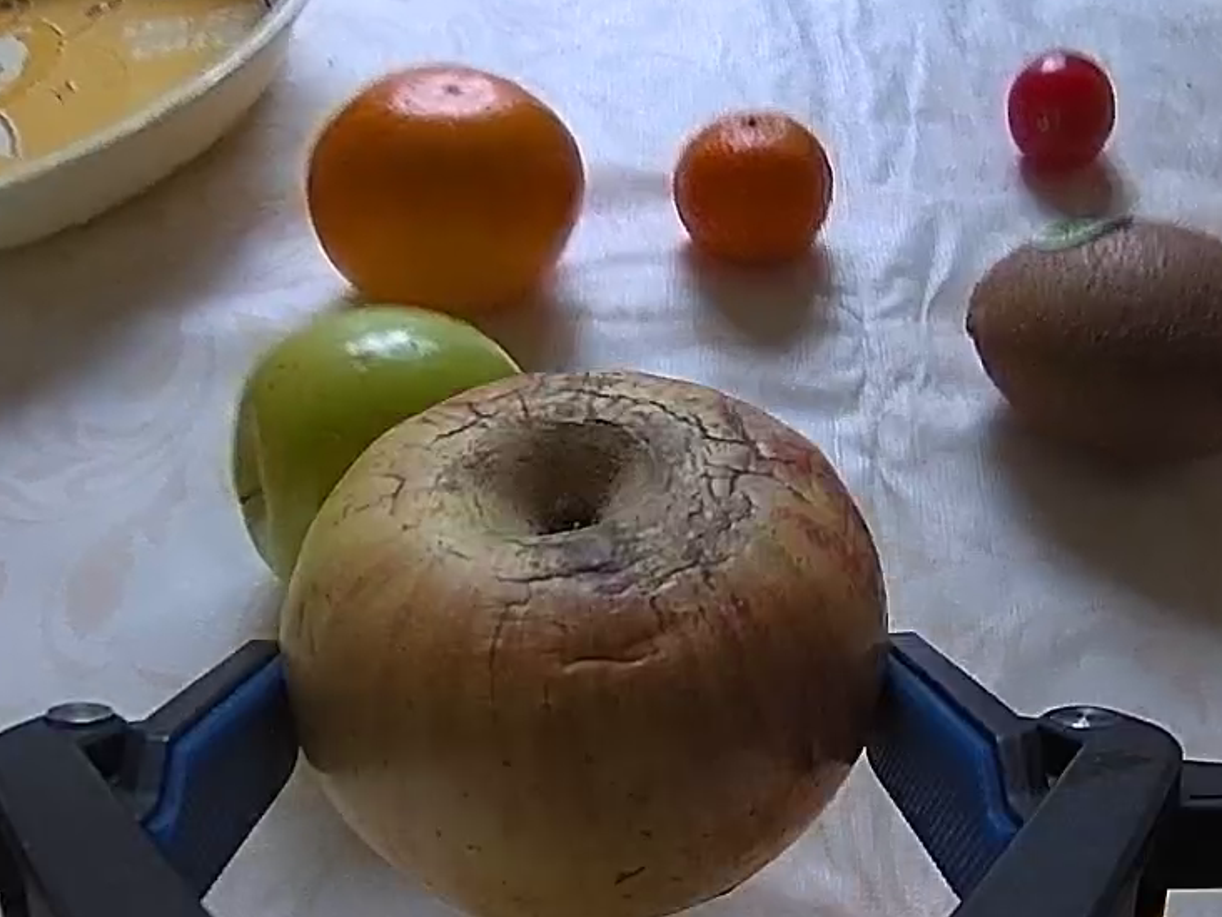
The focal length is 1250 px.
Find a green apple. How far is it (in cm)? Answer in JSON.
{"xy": [368, 381], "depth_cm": 19.5}
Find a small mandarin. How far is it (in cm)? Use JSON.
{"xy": [755, 189], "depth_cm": 26.3}
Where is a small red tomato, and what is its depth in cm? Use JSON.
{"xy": [1060, 106], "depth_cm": 28.7}
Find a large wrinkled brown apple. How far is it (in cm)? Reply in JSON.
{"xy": [585, 632], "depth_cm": 11.5}
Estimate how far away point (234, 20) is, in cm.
35.4
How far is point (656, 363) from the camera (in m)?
0.256
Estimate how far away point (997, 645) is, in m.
0.204
